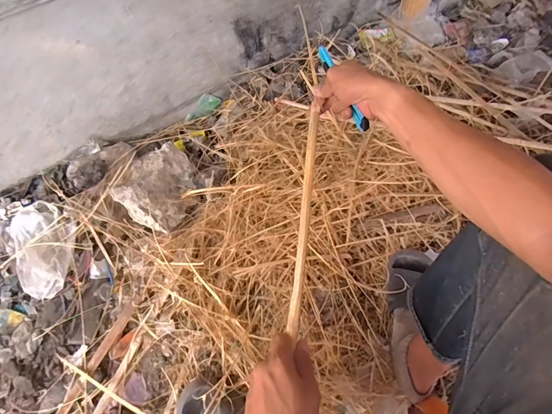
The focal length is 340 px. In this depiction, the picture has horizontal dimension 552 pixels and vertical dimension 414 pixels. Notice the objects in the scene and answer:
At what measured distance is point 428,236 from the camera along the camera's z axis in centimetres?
82.2

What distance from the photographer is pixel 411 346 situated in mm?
643

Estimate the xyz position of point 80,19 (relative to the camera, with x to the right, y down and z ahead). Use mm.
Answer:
(-420, -402, 737)

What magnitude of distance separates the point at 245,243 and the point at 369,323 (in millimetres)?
343

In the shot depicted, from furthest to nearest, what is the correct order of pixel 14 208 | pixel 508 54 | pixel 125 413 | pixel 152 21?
pixel 508 54 → pixel 14 208 → pixel 152 21 → pixel 125 413

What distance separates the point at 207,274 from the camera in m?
0.820

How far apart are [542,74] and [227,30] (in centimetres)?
94.0

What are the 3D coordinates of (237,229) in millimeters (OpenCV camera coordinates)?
(-98, 58, 868)

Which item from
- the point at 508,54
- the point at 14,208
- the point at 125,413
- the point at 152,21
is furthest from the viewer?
the point at 508,54

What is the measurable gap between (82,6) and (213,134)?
434 millimetres

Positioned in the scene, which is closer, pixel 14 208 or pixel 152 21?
pixel 152 21

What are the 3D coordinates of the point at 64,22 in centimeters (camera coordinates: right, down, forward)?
(-44.6, -39.0, 72.5)

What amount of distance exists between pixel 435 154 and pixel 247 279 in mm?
532

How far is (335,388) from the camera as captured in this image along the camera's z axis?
0.707m

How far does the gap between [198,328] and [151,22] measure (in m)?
0.729

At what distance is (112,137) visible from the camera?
1.008 metres

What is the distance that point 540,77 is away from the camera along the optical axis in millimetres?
1013

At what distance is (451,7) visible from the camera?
1.195 metres

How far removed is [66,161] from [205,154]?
385mm

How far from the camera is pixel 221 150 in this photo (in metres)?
1.007

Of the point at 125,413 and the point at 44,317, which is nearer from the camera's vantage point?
the point at 125,413

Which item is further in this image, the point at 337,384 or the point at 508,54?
the point at 508,54

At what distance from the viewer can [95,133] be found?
0.956 metres
